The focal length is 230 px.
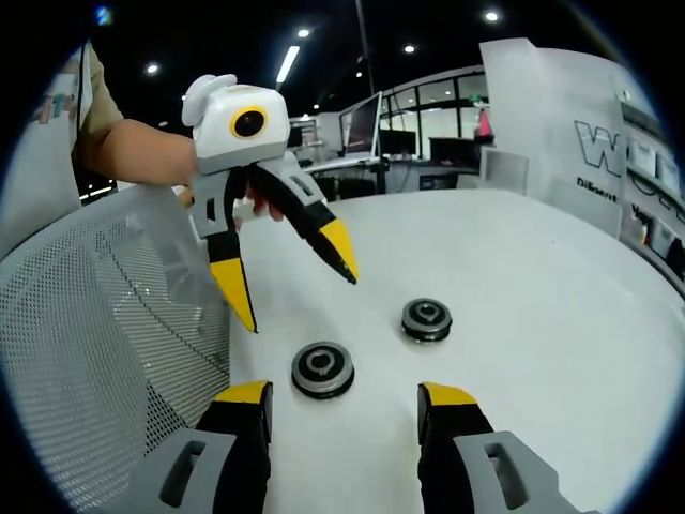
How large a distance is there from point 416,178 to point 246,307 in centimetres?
191.4

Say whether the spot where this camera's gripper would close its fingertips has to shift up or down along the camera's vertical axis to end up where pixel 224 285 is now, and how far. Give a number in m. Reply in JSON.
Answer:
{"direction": "up", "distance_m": 0.052}

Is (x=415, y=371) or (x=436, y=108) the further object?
(x=436, y=108)

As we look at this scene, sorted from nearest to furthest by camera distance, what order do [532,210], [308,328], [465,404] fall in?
[465,404]
[308,328]
[532,210]

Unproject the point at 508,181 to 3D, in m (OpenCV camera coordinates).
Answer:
(1.145, -0.632, 1.189)

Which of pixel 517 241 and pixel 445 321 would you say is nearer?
pixel 445 321

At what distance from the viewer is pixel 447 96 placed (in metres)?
2.161

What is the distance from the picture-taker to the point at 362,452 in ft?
0.334

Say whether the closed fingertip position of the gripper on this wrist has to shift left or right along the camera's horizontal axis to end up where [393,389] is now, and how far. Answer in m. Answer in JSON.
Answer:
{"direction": "right", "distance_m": 0.029}

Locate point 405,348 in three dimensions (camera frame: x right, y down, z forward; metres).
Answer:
(0.048, 0.062, 0.171)

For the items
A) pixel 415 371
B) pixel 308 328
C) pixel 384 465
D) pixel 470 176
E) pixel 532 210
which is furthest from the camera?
pixel 470 176

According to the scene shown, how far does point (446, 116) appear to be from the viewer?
92.45 inches

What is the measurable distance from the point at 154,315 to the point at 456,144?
9.331 feet

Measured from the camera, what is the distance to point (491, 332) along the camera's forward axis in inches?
6.71

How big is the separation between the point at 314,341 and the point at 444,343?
11.0cm

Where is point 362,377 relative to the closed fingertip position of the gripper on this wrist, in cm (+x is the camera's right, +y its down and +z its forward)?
(0.8, 1.4, 2.5)

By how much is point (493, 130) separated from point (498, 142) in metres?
0.139

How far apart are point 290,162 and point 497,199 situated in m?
0.753

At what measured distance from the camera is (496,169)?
1.234m

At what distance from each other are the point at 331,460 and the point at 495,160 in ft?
5.830

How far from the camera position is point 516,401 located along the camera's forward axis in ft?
0.356

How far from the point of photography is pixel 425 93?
7.907ft

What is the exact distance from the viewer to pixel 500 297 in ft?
0.692

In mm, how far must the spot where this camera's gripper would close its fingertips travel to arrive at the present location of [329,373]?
19

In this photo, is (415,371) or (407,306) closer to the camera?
(415,371)

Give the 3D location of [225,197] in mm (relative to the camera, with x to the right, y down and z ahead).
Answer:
(-96, -59, 157)

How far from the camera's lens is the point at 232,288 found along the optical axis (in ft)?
0.492
